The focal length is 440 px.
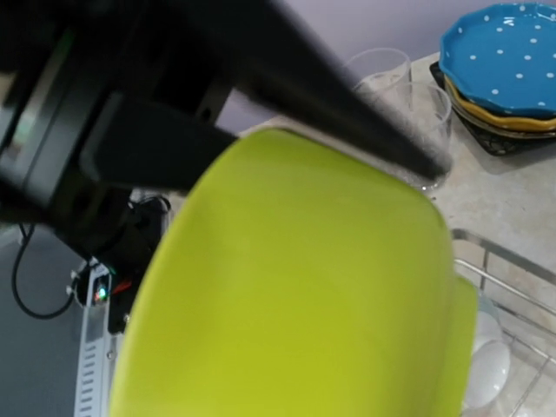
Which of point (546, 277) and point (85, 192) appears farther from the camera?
point (546, 277)

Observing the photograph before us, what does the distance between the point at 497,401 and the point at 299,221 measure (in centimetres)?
33.0

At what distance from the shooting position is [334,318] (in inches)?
2.63

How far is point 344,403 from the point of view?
2.44 inches

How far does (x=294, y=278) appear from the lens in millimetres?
71

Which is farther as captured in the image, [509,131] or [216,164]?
[509,131]

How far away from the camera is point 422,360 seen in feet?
0.217

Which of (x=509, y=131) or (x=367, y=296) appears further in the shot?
(x=509, y=131)

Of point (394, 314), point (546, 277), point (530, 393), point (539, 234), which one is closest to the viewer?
point (394, 314)

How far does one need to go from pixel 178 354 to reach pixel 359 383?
0.028m

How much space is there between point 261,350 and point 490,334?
24.4 centimetres

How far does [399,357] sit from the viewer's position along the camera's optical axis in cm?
6.5

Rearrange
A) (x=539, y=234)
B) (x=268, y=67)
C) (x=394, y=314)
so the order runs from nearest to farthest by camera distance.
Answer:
(x=394, y=314) < (x=268, y=67) < (x=539, y=234)

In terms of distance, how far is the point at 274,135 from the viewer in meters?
0.091

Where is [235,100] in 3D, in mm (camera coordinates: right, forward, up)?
(-56, 643, 160)

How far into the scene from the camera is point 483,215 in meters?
0.418

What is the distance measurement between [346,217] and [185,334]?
0.034 m

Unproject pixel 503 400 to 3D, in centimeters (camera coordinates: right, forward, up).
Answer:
(18.2, 31.2, -15.2)

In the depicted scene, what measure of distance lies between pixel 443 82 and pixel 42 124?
20.21 inches

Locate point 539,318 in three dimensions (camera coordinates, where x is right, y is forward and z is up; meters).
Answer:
(0.226, 0.337, -0.093)

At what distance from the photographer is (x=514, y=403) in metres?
0.307

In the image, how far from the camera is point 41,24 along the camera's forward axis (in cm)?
9.3

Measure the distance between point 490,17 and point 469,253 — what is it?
30.8 cm
